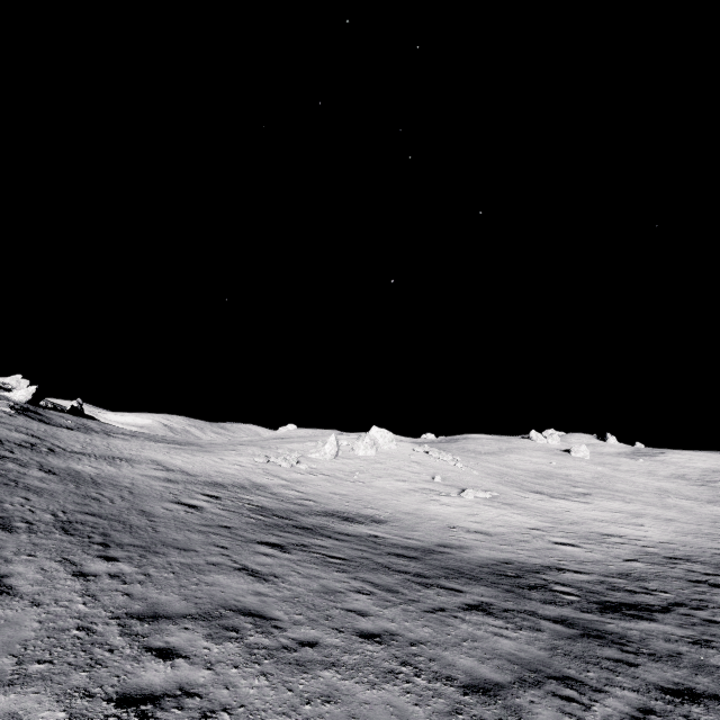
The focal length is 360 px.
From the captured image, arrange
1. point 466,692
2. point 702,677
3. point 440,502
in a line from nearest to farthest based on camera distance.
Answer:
point 466,692 < point 702,677 < point 440,502

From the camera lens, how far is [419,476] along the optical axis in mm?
32719

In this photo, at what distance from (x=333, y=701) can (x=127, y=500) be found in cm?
1265

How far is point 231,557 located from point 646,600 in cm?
1414

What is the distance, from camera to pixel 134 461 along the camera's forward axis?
76.7 ft

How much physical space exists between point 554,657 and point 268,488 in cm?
1891

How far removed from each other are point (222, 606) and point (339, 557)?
5747 mm

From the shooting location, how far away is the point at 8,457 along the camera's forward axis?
54.6ft

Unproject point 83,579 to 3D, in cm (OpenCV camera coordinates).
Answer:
(-547, 436, 713)

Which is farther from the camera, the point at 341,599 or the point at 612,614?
the point at 612,614

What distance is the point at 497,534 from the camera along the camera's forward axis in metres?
20.6

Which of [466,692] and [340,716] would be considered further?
[466,692]

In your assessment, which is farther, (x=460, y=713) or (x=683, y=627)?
(x=683, y=627)

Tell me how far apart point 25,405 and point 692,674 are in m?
48.7

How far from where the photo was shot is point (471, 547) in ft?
57.2

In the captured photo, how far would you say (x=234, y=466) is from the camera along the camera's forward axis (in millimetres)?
27828

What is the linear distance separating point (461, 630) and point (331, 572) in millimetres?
3917

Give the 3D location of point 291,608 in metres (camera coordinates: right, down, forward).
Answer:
(-1.44, 5.26, 7.64)

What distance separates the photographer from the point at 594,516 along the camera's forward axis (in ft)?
93.5

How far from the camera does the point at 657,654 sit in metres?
8.53

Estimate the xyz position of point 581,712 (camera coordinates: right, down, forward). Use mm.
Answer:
(3548, 5660, 5777)

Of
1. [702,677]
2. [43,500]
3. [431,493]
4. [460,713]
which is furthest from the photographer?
[431,493]

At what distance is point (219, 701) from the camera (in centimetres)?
462
